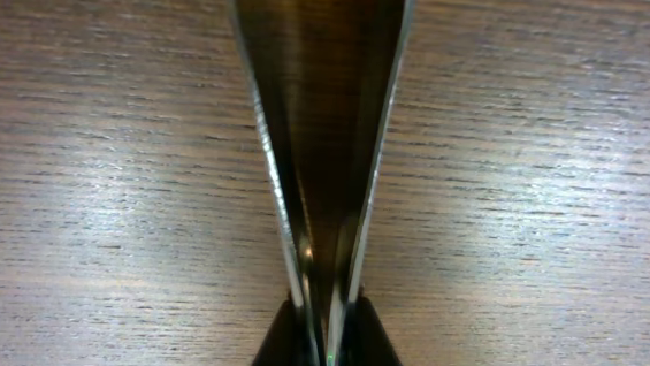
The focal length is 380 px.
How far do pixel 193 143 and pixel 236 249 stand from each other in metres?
0.03

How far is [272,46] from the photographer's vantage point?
60 mm

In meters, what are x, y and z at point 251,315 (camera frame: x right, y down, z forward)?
(-0.020, 0.035, 0.100)

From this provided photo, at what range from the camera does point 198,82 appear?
6.3 centimetres

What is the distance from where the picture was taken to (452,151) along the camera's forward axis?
71mm

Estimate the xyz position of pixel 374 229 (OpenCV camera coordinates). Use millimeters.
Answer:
(11, 10, 82)

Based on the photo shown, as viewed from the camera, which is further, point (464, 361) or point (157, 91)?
point (464, 361)

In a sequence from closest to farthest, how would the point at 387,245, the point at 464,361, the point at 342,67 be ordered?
the point at 342,67
the point at 387,245
the point at 464,361

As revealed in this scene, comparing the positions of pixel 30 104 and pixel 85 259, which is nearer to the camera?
pixel 30 104

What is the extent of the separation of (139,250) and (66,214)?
0.054ft

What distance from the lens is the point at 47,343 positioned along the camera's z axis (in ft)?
0.35

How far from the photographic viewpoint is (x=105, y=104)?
0.214ft

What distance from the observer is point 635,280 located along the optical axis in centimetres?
9.3

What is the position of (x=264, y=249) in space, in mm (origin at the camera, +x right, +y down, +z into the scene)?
(-14, 15, 85)

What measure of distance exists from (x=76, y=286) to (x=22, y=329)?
0.091 ft

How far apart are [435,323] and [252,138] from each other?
0.238ft

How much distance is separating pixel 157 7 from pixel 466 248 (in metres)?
0.08

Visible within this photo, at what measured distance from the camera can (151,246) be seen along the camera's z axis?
85mm

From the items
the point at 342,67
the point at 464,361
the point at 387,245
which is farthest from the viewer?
the point at 464,361

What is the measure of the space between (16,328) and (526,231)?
0.13m

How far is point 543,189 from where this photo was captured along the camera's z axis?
0.08 m

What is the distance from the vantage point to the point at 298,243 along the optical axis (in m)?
0.08
